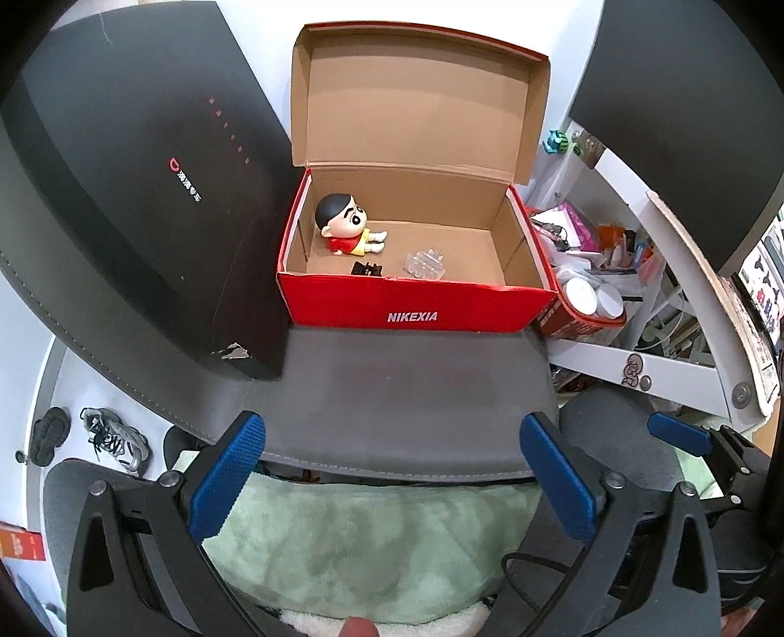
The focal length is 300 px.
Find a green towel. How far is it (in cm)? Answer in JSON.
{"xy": [372, 538], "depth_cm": 21.9}
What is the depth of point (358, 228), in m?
0.396
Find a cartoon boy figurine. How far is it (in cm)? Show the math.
Pixel: (345, 227)
Opposite edges: (328, 247), (365, 212)
Size in the image = √((365 - 328)² + (247 - 212)²) = 51 px
Real size ≈ 7.2 cm
Distance = focal length × real size / size in the image = 300 × 7.2 / 51 = 42.4 cm
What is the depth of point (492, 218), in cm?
47.2
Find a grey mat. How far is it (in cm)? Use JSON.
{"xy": [392, 392], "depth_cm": 33.5}
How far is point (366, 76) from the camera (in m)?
0.296
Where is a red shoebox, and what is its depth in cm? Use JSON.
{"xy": [416, 306], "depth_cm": 33.6}
